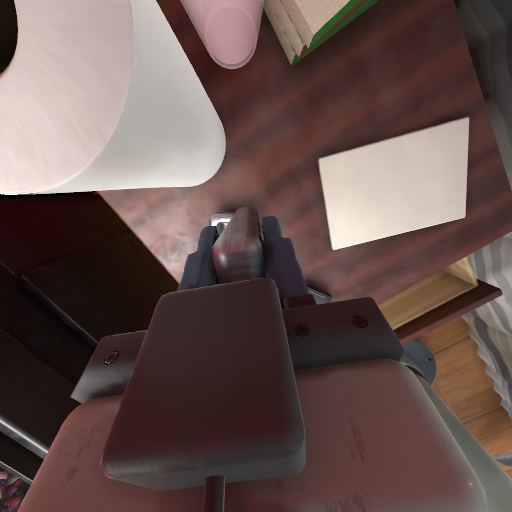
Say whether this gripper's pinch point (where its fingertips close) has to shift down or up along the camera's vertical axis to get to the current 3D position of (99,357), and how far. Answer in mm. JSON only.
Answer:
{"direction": "down", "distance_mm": 46}

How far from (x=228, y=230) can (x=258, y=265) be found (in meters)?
0.029

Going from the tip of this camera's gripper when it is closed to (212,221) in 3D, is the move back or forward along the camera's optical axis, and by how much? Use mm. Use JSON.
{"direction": "forward", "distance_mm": 124}

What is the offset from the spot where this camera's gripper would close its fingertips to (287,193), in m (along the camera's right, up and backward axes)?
(0.054, 0.074, -0.147)

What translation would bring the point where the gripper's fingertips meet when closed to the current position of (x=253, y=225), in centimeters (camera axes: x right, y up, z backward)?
(0.8, 0.6, 1.9)

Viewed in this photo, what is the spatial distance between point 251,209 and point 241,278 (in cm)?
12.1

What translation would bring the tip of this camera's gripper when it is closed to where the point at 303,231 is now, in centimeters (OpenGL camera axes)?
(8.0, 2.3, -16.4)

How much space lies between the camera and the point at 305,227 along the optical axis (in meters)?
0.320

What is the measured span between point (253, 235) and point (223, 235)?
0.052ft

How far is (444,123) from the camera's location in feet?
0.896

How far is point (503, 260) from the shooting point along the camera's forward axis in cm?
52.0

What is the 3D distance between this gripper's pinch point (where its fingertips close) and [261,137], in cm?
18.8

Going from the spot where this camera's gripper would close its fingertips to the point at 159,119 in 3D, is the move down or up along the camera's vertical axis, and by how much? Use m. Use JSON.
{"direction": "up", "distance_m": 0.048}

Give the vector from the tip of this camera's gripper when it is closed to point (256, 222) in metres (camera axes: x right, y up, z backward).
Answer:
(0.010, 0.011, -0.001)

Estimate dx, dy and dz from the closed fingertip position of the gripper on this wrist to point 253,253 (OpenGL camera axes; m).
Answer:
(0.009, -0.012, 0.052)

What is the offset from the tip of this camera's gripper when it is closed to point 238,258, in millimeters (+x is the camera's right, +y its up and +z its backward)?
(1, -14, 53)

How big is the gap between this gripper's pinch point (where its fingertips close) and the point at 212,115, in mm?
123

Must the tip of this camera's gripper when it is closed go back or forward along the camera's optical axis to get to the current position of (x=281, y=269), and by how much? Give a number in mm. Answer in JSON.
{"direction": "back", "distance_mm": 54}

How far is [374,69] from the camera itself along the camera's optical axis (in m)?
0.261

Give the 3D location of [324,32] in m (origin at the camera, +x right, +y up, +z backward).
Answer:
(0.066, 0.215, -0.211)
